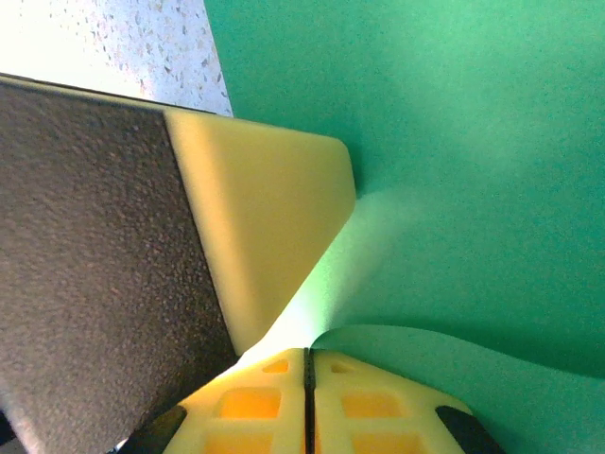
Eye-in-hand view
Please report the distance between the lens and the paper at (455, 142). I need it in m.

Around 0.063 m.

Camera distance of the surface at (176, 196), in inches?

I'd say 1.8 in.

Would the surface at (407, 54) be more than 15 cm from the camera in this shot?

No

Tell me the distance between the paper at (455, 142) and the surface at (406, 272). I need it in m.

Just about 0.027 m.

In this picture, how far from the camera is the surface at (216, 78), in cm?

That's 10.5 cm.

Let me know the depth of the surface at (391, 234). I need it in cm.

7.6 cm from the camera.

